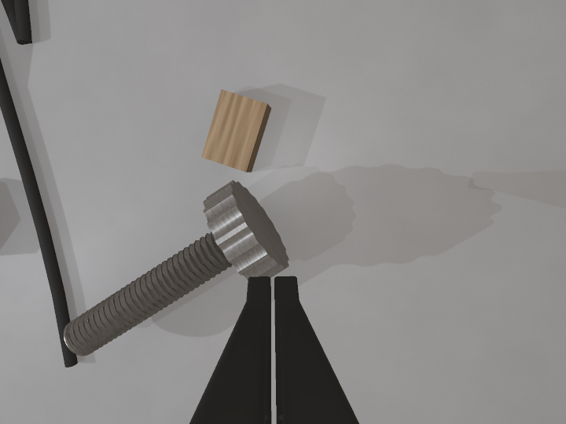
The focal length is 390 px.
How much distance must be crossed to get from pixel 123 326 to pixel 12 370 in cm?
10.5

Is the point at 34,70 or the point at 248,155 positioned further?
the point at 34,70

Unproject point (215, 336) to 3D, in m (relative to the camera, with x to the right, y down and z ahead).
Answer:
(-0.037, 0.069, 0.217)

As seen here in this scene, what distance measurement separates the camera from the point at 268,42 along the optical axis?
0.198 metres

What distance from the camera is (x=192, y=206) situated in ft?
0.693

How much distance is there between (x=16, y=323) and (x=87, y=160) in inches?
4.25

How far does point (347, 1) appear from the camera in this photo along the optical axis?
0.628 feet

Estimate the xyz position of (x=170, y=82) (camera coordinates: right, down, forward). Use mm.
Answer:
(-59, -69, 206)

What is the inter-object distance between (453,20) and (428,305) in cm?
14.0

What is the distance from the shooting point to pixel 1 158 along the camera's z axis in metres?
0.223

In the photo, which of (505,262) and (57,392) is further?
(57,392)

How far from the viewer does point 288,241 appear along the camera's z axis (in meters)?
0.206

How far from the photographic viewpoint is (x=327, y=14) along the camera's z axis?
193 millimetres

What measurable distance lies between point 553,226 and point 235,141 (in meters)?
0.159

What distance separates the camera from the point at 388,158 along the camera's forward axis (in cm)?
19.6

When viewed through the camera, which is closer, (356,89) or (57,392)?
(356,89)

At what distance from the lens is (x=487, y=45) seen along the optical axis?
185 mm

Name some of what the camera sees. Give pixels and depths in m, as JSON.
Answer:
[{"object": "block", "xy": [236, 131], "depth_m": 0.191}, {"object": "bolt", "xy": [188, 268], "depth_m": 0.181}]
